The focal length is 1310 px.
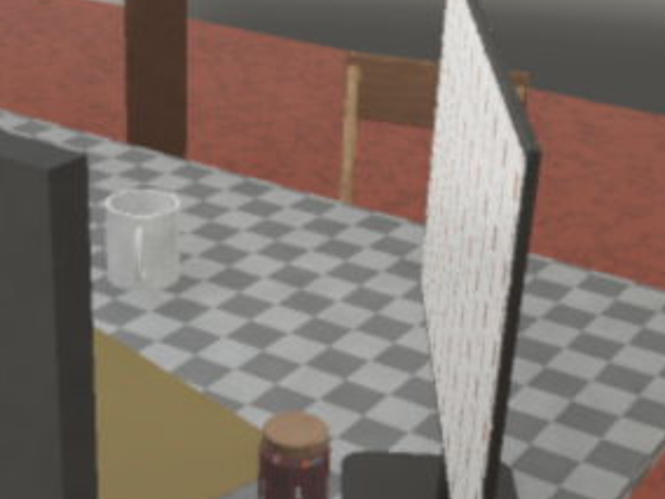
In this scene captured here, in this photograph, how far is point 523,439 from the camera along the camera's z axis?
1373 millimetres

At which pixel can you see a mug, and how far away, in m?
(141, 240), 1.593 m

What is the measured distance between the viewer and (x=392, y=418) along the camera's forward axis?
4.583 ft

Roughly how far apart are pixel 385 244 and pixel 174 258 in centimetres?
31.8

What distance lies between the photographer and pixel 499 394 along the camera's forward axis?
2.754 feet

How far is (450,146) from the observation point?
1200 mm

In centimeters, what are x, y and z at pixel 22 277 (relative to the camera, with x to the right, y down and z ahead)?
(-10.9, 1.0, 45.7)

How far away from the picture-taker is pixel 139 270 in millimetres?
1598

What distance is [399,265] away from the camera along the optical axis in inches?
69.34

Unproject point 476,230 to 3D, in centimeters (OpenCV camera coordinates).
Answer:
(10.7, -1.3, 98.4)

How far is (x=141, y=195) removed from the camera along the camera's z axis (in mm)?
1691

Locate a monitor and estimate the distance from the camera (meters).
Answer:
(464, 347), 1.013 meters

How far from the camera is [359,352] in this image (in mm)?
1529

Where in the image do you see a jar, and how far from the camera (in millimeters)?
(291, 495), 1090 millimeters
